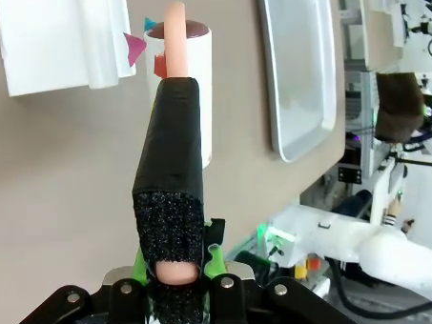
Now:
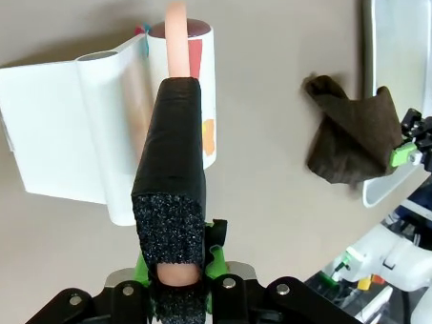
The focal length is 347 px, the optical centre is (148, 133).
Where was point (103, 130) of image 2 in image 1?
[90, 9]
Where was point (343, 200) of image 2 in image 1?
[261, 160]
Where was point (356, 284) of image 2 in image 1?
[292, 271]
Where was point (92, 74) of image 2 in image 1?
out of view
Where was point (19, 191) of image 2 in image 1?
[3, 95]
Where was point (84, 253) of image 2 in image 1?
[51, 166]
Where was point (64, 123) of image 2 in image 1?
[54, 21]
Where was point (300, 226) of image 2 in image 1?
[230, 174]
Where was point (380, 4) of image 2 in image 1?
out of view
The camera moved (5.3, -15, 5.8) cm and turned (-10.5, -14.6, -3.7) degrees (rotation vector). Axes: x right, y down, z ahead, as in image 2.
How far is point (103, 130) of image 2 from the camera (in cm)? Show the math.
Same point in image 1: (90, 9)
Lens distortion: too large to triangulate
Depth by eye ≈ 19.2 cm
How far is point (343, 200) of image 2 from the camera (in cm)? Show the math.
Same point in image 1: (261, 160)
Lens distortion: too large to triangulate
Depth by eye ≈ 48.2 cm
